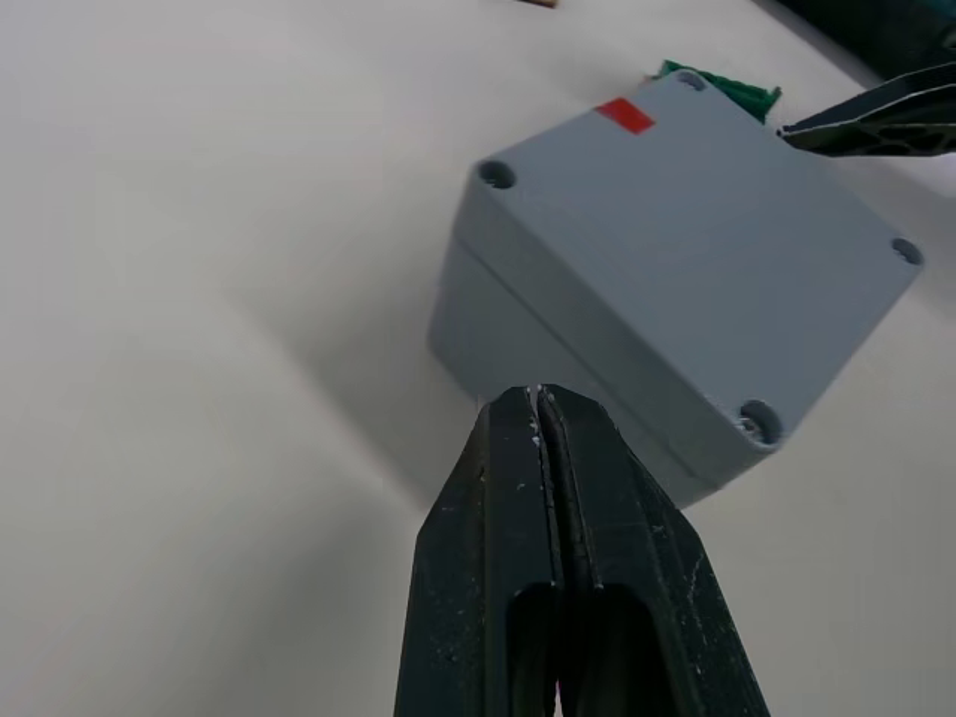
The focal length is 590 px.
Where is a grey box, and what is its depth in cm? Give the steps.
Position in the image: (681, 269)
Edge pixels: (494, 156), (811, 405)
Apparent size = sqrt((811 - 494)**2 + (405 - 156)**2) = 403 px
Physical size ~ 7.3 cm
Depth = focal length * physical size / apparent size = 590 * 7.3 / 403 = 10.7 cm
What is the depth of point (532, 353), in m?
0.123
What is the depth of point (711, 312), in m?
0.105
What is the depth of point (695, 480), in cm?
10.4
